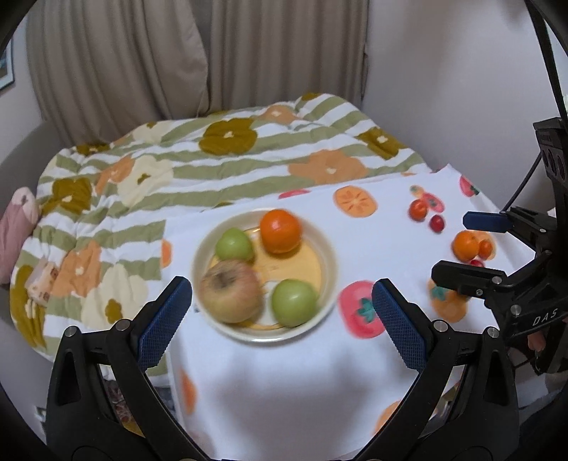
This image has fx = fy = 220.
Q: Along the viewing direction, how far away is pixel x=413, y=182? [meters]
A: Around 0.447 meters.
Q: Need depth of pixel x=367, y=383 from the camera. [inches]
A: Around 7.5 inches.
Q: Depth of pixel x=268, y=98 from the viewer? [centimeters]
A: Around 122.2 centimeters.
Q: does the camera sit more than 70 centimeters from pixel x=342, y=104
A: Yes.
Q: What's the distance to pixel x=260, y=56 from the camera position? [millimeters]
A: Around 1005 millimeters.
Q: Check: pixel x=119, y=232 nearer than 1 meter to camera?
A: Yes.
